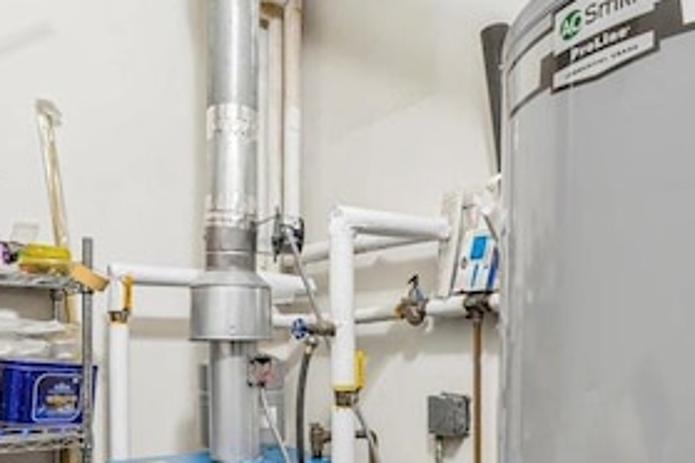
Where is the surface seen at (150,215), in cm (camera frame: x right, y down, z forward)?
(-67, -4, 233)

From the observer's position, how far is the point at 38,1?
2221 millimetres

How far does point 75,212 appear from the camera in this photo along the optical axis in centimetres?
220

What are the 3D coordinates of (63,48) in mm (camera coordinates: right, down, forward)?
(-902, -562, 2245)

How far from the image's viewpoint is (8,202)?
6.81ft

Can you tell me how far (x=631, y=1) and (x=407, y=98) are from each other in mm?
1598

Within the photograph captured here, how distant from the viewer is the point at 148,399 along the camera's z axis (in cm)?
224

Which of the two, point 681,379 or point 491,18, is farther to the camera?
point 491,18

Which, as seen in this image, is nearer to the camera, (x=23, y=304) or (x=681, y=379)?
(x=681, y=379)

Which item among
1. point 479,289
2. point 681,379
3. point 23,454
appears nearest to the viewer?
point 681,379

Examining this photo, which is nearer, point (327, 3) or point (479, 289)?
point (479, 289)

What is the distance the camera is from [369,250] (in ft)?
6.85

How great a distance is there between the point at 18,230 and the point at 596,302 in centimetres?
184

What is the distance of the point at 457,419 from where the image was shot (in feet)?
5.81

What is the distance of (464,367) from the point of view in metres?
1.80

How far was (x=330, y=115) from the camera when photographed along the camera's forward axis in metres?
2.49

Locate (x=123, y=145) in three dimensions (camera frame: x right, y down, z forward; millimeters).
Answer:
(-747, -270, 2311)

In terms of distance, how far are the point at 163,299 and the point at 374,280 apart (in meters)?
0.74

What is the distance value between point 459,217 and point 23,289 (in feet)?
4.34

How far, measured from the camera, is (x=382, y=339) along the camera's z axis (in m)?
2.10

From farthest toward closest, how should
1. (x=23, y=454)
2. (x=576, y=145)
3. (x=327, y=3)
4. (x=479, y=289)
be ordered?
1. (x=327, y=3)
2. (x=23, y=454)
3. (x=479, y=289)
4. (x=576, y=145)

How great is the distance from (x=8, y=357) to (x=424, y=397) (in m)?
1.14

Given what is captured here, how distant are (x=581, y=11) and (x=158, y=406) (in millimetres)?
2022
